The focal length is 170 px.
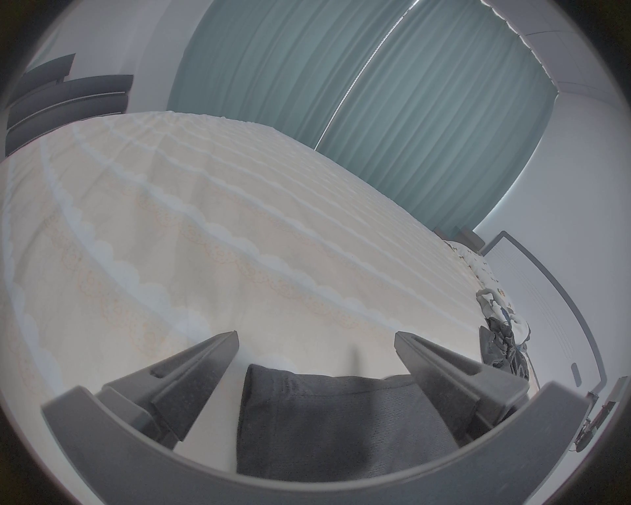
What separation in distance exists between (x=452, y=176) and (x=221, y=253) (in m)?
1.751

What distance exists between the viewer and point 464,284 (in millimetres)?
532

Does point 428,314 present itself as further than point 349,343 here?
Yes

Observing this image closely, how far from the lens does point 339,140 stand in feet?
3.818

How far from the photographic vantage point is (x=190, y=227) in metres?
0.124

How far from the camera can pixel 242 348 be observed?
8.6cm

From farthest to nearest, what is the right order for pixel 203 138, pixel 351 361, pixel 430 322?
pixel 203 138
pixel 430 322
pixel 351 361

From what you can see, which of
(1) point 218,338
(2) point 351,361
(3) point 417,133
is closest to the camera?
(1) point 218,338

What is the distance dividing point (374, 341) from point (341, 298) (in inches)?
1.97

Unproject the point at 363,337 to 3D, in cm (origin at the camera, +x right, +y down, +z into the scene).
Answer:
(4.3, 7.4, 13.6)

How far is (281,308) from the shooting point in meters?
0.119

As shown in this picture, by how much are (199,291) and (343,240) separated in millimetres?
194

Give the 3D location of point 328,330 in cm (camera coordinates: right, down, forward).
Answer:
(1.0, 6.1, 12.5)

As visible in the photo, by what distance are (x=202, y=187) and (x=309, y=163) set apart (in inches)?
17.93

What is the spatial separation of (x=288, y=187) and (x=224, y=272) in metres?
0.213

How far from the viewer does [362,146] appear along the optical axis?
1.165m

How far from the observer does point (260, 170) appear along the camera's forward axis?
0.284 meters

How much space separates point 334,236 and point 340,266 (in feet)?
0.190

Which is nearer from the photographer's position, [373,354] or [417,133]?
[373,354]

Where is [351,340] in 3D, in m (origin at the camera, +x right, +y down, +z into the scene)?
(0.030, 0.072, 0.128)

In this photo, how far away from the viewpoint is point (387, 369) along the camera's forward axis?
0.398 feet

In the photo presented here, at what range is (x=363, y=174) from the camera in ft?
4.209

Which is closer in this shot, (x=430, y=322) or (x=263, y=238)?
(x=263, y=238)
